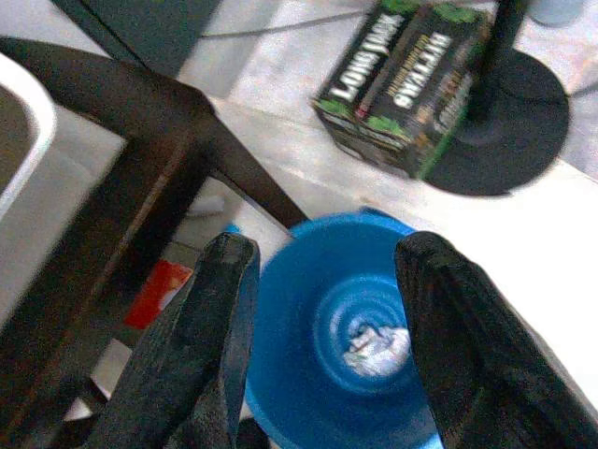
How far is pixel (206,166) from where the picture was taken (cm)?
35.6cm
How far is pixel (53,388) from where the picture was taken (cm)?
29.6cm
How far is pixel (452,340) from where the picture was taken (cm)?
6.9cm
How far is pixel (466,287) from where the picture was taken (cm)?
7.1cm
How far is pixel (265,91) from where the picture was taken (cm)?
81.5cm
How far is pixel (468,305) from where the picture was taken (cm)?
6.7cm
Using depth, how far is pixel (452,340) from pixel (468,305) (cm)?
0.7cm
How far is pixel (409,314) from me, looking through this camera (cm)?
9.5cm
